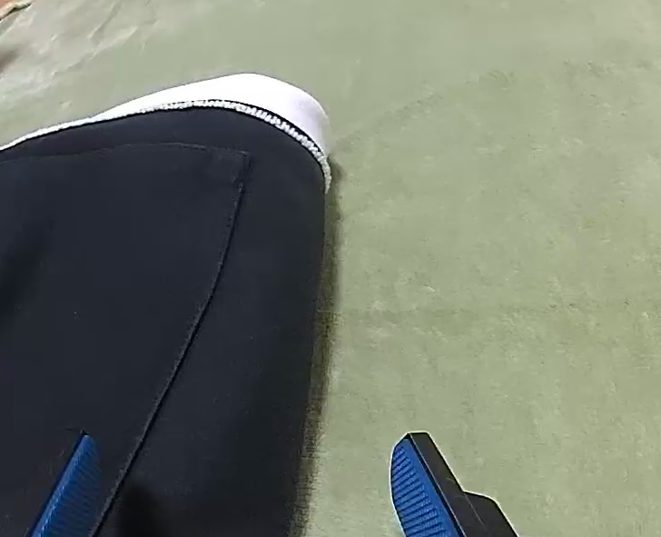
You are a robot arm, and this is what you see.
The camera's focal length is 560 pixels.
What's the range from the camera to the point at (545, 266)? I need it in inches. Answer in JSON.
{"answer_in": 8.0}
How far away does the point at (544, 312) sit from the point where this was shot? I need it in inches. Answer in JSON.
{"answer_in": 7.5}
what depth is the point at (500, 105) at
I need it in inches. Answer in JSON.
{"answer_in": 10.3}
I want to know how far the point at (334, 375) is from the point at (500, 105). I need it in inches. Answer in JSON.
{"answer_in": 6.2}
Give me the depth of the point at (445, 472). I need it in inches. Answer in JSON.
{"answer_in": 3.9}
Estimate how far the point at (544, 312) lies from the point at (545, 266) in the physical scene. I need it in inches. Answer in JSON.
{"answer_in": 0.8}
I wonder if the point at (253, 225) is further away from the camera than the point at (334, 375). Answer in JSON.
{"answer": false}
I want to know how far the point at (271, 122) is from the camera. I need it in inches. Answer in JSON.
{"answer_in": 7.6}
